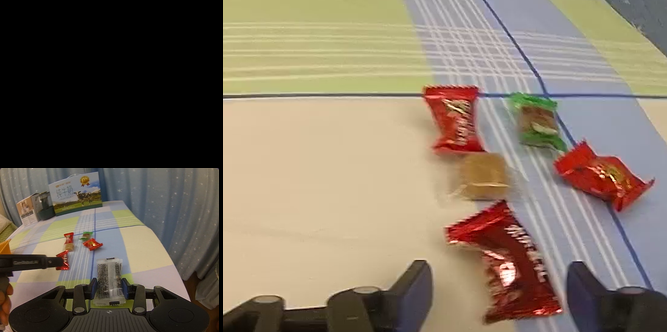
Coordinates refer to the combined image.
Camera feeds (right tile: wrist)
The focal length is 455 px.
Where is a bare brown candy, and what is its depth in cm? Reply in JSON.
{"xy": [482, 177], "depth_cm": 21.1}
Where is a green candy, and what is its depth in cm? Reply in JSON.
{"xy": [536, 121], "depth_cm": 25.3}
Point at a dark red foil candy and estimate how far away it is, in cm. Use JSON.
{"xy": [510, 268], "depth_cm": 17.3}
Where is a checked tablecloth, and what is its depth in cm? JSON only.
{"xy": [271, 170], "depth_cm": 18.8}
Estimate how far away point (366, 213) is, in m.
0.19
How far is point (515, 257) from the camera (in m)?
0.17
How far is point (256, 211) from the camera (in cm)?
17.1
